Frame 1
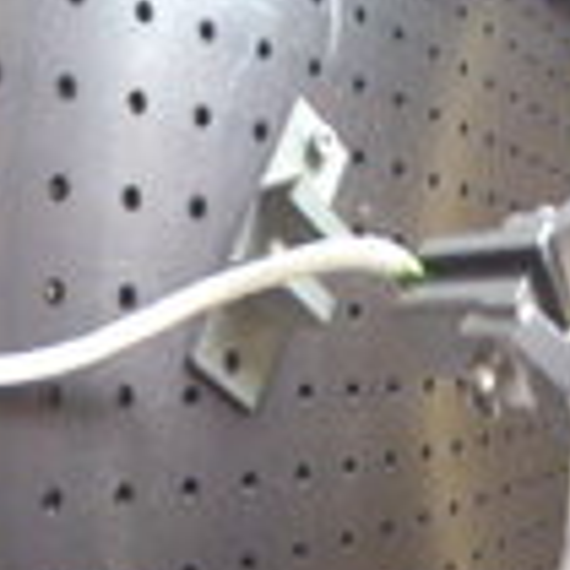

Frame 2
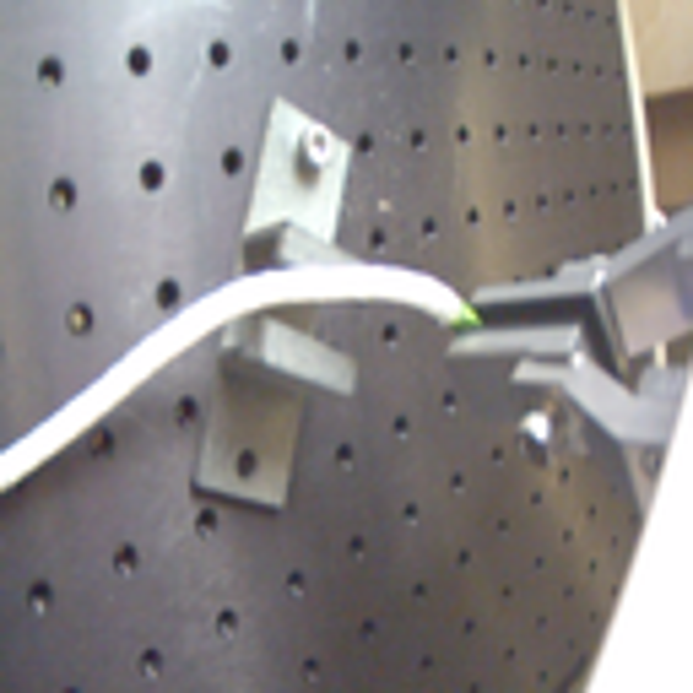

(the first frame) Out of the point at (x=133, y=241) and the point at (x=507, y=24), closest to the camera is the point at (x=133, y=241).
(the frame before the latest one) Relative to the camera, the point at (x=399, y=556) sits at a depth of 255 millimetres.
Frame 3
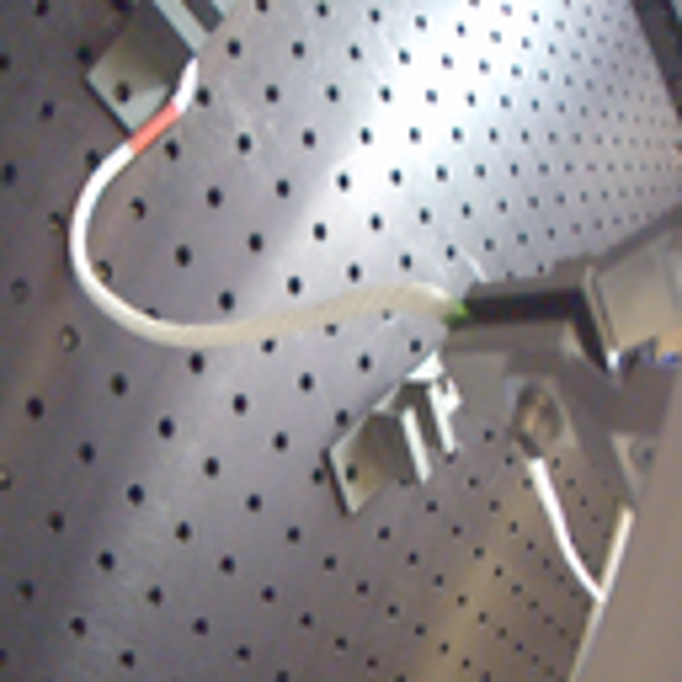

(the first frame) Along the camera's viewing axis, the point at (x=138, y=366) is 185 millimetres out.
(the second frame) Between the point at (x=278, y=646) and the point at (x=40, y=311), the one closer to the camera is the point at (x=40, y=311).
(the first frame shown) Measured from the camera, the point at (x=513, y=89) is 311 millimetres away.
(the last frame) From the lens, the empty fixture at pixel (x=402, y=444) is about 268 millimetres away.
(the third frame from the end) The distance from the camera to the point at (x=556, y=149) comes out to 341 millimetres.
